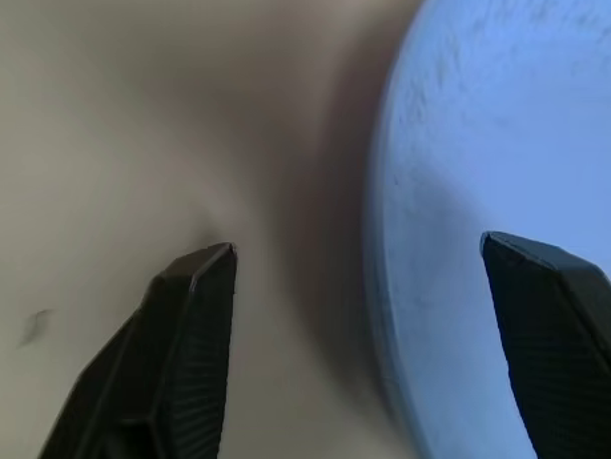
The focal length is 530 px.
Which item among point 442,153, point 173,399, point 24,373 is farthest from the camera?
point 442,153

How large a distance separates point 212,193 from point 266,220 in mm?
13

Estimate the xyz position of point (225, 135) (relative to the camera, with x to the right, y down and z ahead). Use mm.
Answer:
(-17, -21, 115)

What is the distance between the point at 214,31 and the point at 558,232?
106 millimetres

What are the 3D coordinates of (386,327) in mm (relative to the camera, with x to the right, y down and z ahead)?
(16, 20, 106)

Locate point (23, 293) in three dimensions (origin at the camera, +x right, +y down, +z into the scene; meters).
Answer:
(-0.051, 0.012, 0.094)

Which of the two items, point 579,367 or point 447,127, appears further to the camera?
point 447,127

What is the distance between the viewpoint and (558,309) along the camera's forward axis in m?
0.073

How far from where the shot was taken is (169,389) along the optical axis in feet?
0.207

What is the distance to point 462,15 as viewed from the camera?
135 millimetres

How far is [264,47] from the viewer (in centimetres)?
12.5

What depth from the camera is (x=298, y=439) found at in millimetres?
96

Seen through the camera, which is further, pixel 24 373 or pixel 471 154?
pixel 471 154

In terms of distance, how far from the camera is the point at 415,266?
114 millimetres

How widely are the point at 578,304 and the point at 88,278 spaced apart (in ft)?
0.271

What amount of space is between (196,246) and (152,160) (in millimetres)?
20

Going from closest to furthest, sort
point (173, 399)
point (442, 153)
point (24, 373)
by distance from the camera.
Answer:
point (173, 399)
point (24, 373)
point (442, 153)

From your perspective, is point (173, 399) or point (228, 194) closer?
point (173, 399)

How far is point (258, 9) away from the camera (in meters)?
0.126

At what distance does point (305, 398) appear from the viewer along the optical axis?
101 millimetres

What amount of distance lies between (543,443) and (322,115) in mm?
84

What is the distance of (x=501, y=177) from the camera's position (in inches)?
5.44

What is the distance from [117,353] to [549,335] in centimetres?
6.0
